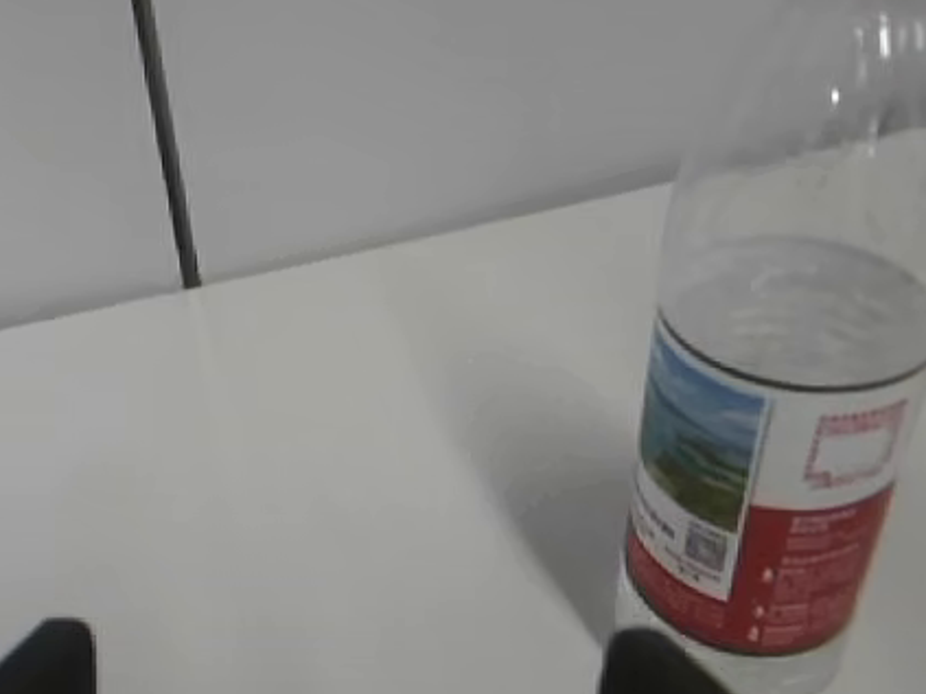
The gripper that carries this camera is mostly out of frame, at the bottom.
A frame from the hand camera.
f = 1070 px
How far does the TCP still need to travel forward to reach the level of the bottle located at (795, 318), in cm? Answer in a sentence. The gripper's remaining advance to be level with the bottle located at (795, 318) is 11.4 centimetres.
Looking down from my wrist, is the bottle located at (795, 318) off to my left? no
